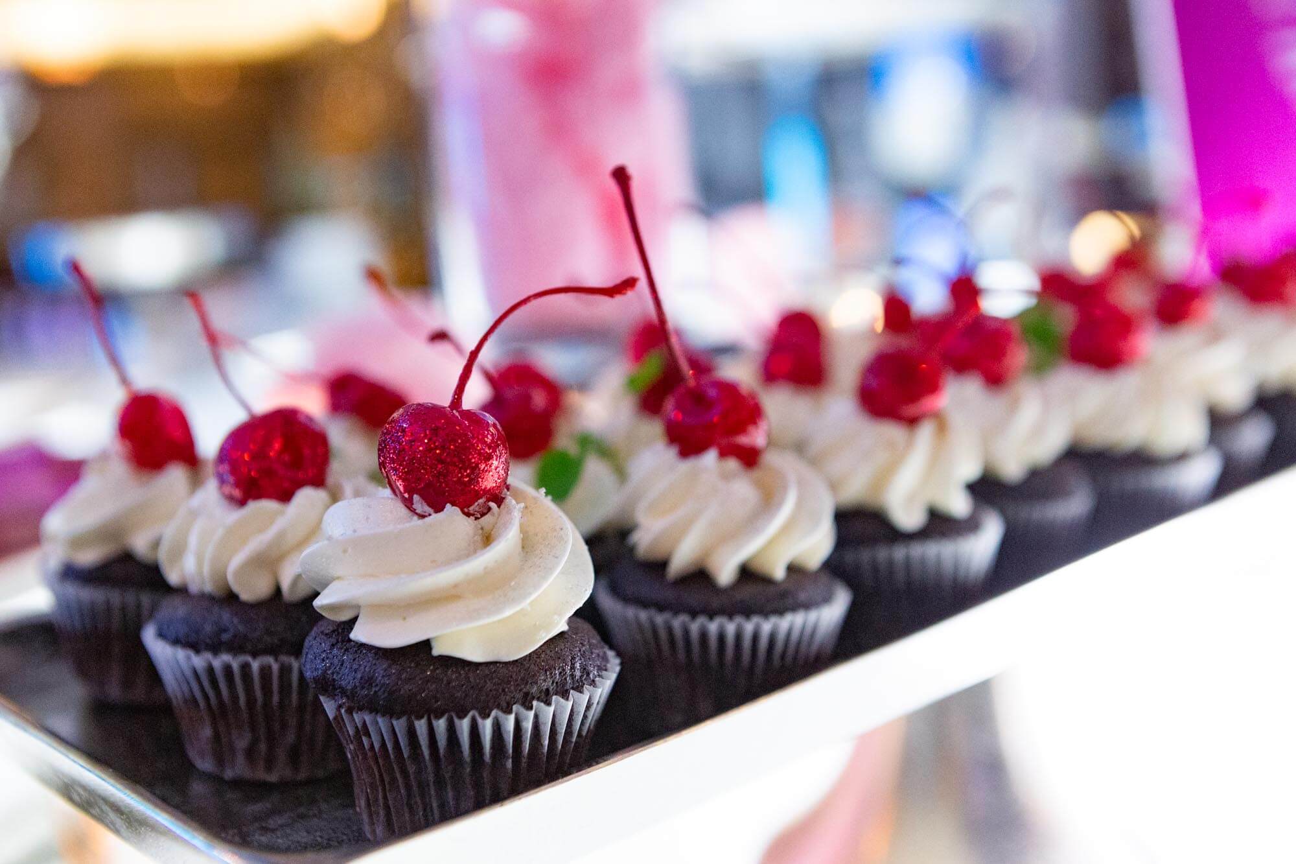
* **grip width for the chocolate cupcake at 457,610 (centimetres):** 4.7
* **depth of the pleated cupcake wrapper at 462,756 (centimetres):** 30.0
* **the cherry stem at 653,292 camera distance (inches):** 12.0
